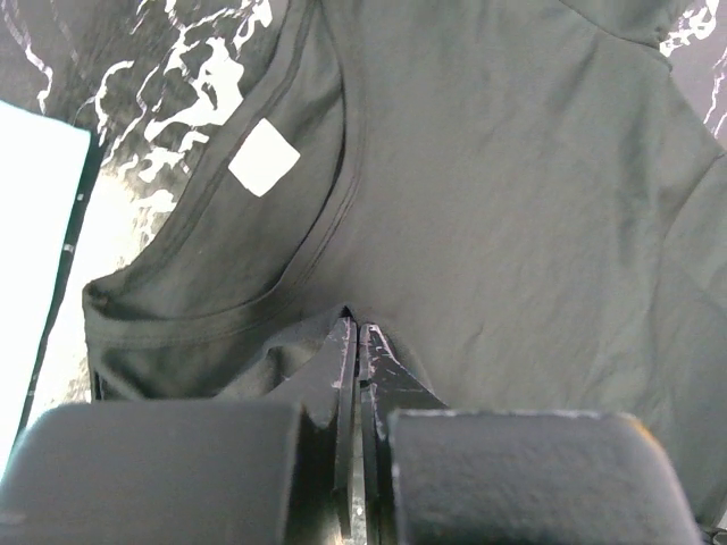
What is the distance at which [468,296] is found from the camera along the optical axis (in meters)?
0.294

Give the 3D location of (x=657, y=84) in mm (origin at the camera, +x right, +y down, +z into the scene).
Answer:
(215, -142, 323)

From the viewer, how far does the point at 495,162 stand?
28.4cm

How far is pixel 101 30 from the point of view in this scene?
0.198m

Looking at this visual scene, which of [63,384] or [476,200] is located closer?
[63,384]

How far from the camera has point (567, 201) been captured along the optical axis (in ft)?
1.020

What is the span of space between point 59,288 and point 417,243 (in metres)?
0.191

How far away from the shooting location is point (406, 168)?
0.263 m

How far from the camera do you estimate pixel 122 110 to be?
0.206 m

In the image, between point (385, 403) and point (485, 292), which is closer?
point (385, 403)

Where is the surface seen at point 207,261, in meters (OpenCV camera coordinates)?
(-0.083, -0.008, 0.231)

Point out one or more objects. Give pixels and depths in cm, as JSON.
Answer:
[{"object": "white neck label", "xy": [265, 158], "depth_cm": 23.3}]

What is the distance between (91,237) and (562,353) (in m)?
0.317

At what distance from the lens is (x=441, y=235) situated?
279 mm

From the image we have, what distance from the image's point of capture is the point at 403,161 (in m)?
0.262

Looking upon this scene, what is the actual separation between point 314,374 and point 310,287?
0.516 feet

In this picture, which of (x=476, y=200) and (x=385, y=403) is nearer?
(x=385, y=403)
